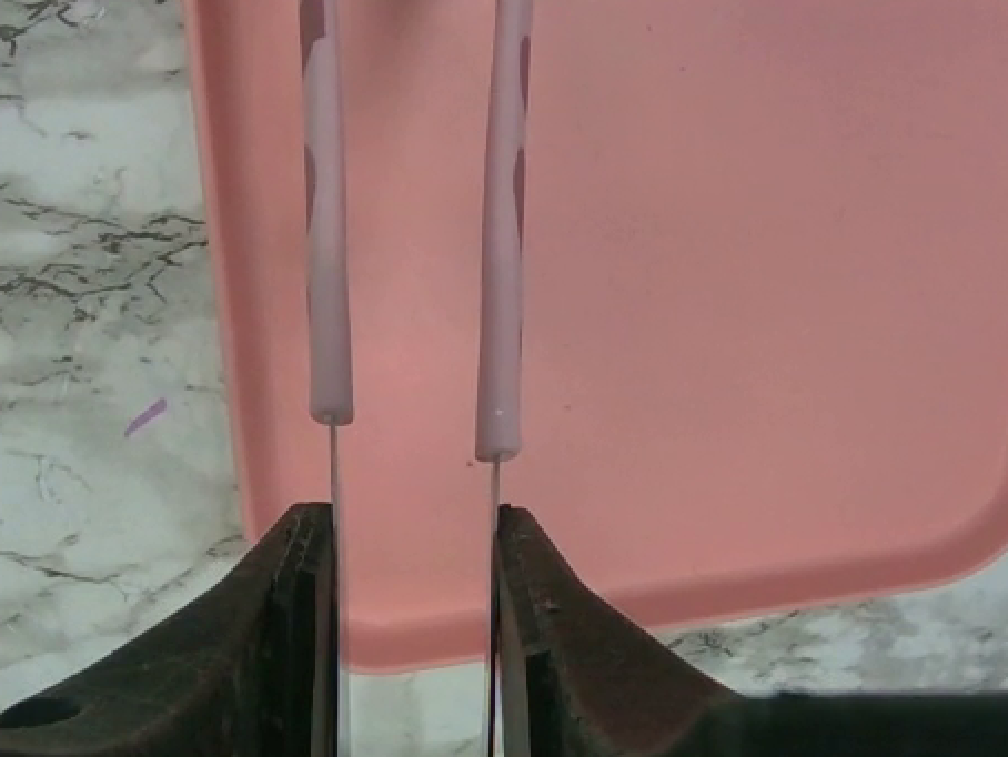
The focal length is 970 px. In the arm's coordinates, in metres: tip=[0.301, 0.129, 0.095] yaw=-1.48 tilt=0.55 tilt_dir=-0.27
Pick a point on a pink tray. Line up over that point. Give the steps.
Pink tray: pixel (855, 43)
Going straight down, the gripper lands at: (358, 366)
Error right in the image ≈ 0.115 m
Error up in the image ≈ 0.069 m
Image right, in the arm's axes = (cos(yaw), sin(yaw)) = (cos(-1.48), sin(-1.48)) = (0.091, -0.996)
Image up, in the arm's axes = (-sin(yaw), cos(yaw)) = (0.996, 0.091)
Move = error right · image right + error up · image up = 0.115 · (0.091, -0.996) + 0.069 · (0.996, 0.091) = (0.079, -0.108) m
New position = tip + move = (0.301, 0.129) + (0.079, -0.108) = (0.380, 0.021) m
Length of the move = √(0.079² + (-0.108)²) = 0.134 m
Lined up already (within 0.02 m)? 0.134 ≥ 0.02, so no
